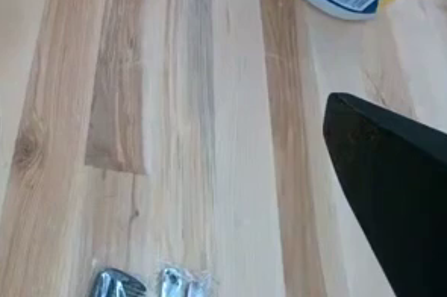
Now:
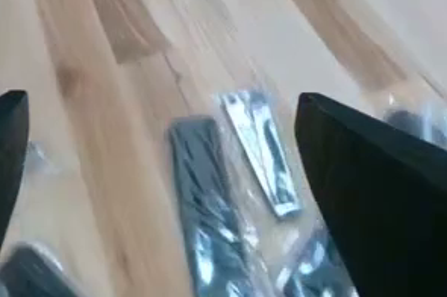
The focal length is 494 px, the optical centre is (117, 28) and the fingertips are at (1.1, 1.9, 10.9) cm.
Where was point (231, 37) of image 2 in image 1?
[204, 201]
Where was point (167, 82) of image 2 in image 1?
[121, 214]
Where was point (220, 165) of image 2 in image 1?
out of view
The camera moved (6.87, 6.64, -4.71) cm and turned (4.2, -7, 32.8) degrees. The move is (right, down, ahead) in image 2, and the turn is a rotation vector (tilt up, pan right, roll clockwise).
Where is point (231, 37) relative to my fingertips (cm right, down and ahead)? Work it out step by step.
In image 1: (204, 201)
Lens distortion: small
With the camera's turn undone = (204, 201) rotated by (-4.2, 7, -32.8) degrees = (365, 151)
Parallax in x = 365 - 231 = 134 px
Pixels from centre = 365 - 117 = 248 px
Depth = (focal length * move right - pixels from centre * move ahead) / parallax = (494 * 6.87 - 248 * (-4.71)) / 134 = (3393.78 - (-1168.08)) / 134 = 4561.86 / 134 = 34.0 cm
Right of the camera = (x - centre x) * depth / focal length = (231 - 117) * 34.0 / 494 = 7.8 cm
Down from the camera = (y - centre y) * depth / focal length = (37 - 28) * 34.0 / 494 = 0.6 cm
From the fingertips = (right, down, depth) - fingertips = (7.8, 0.6, 34.0) - (1.1, 1.9, 10.9) = (6.7, -1.3, 23.1) cm
If I closed now, would that point be between the fingertips? no
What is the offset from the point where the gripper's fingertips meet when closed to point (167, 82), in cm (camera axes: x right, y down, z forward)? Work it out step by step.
In image 1: (121, 214)
Lens distortion: small
With the camera's turn undone = (121, 214) rotated by (-4.2, 7, -32.8) degrees = (296, 208)
Parallax in x = 296 - 167 = 129 px
Pixels from centre = 296 - 117 = 179 px
Depth = (focal length * move right - pixels from centre * move ahead) / parallax = (494 * 6.87 - 179 * (-4.71)) / 129 = (3393.78 - (-843.09)) / 129 = 4236.87 / 129 = 32.8 cm
Right of the camera = (x - centre x) * depth / focal length = (167 - 117) * 32.8 / 494 = 3.3 cm
Down from the camera = (y - centre y) * depth / focal length = (82 - 28) * 32.8 / 494 = 3.6 cm
From the fingertips = (right, down, depth) - fingertips = (3.3, 3.6, 32.8) - (1.1, 1.9, 10.9) = (2.2, 1.7, 21.9) cm
If I closed now, would that point be between the fingertips? no
